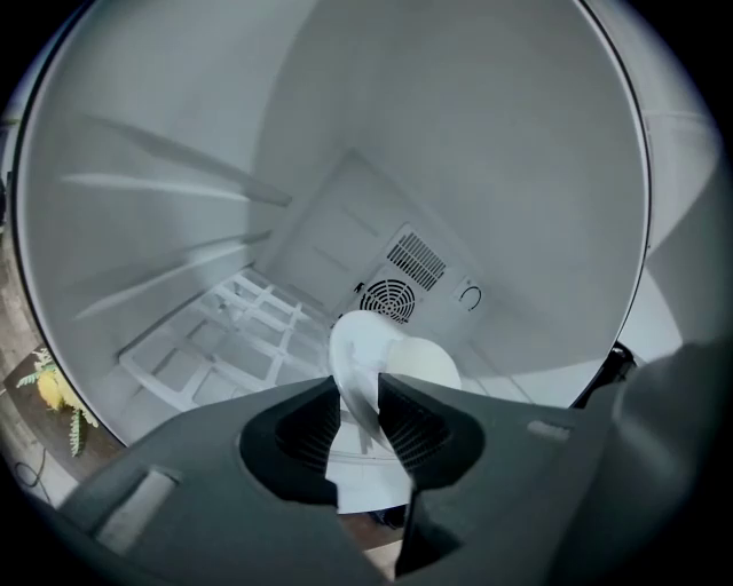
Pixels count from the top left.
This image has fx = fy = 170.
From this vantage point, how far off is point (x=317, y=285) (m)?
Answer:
0.23 metres
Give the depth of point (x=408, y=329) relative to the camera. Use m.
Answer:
0.28 metres
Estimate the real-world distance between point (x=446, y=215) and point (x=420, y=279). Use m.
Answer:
0.10 metres
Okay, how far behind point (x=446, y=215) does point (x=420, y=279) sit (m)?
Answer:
0.06 metres
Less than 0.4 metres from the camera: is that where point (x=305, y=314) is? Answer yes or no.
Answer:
Yes
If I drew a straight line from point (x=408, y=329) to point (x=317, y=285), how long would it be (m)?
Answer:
0.16 metres
